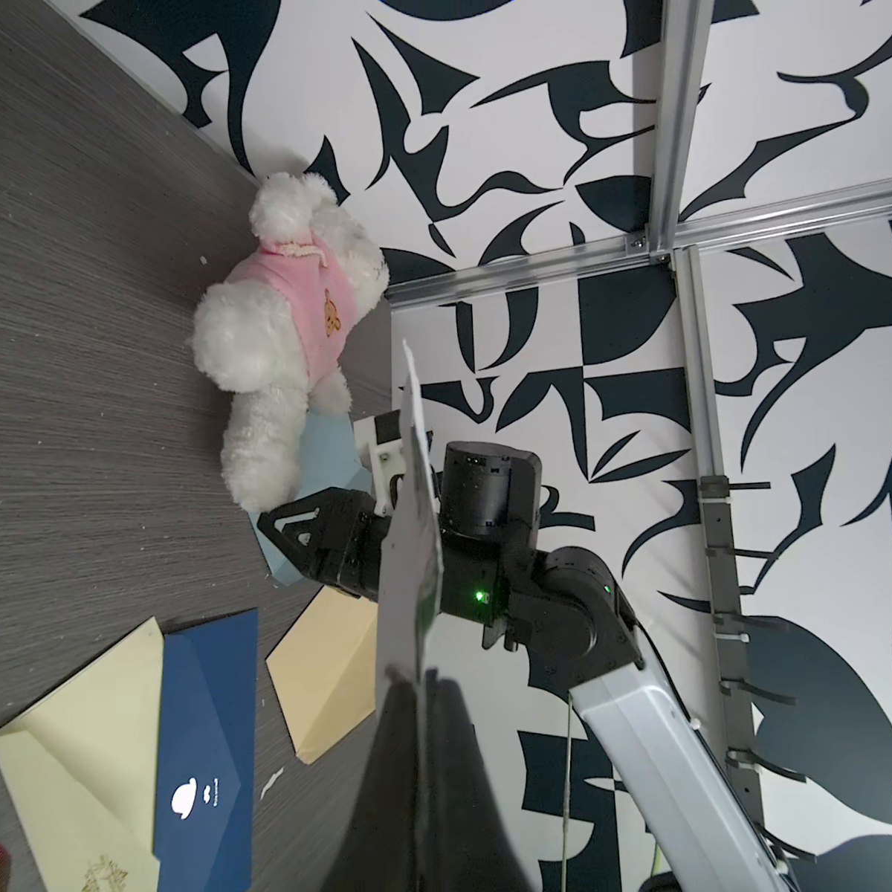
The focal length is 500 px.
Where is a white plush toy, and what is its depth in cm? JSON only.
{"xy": [275, 317], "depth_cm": 36.9}
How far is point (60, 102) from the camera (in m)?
0.34
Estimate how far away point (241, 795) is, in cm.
43.3
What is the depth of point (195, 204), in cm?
44.1
